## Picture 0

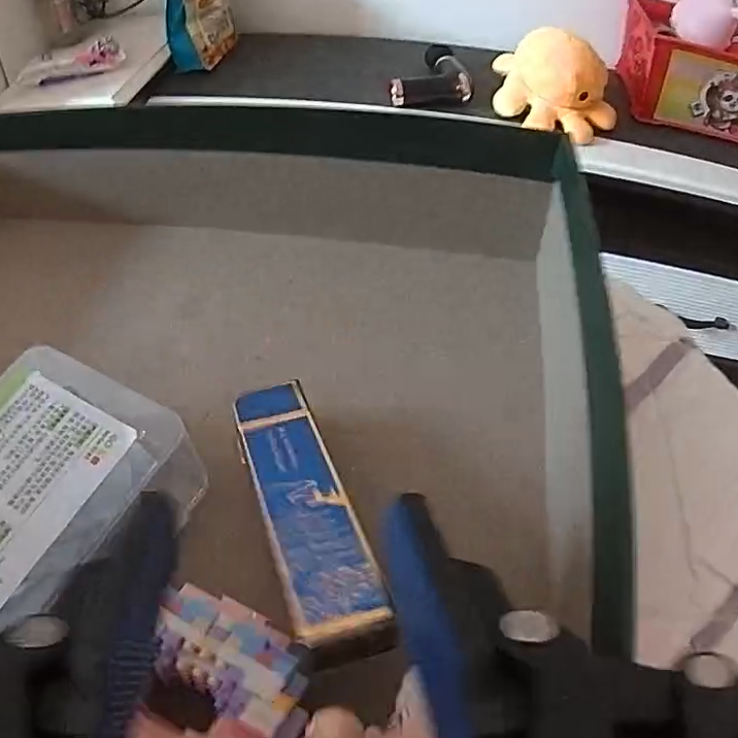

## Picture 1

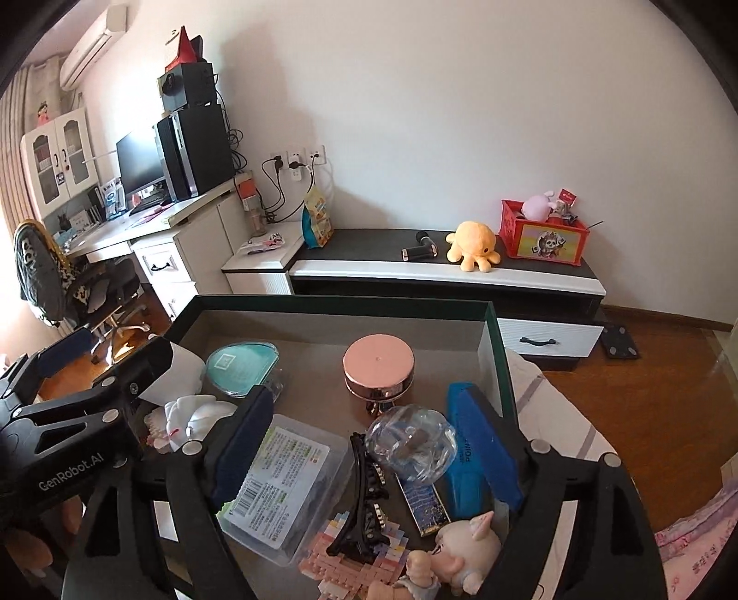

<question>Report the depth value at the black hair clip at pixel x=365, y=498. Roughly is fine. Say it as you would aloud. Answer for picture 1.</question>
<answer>five inches</answer>
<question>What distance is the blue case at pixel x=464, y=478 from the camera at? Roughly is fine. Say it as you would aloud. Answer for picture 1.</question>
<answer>six inches</answer>
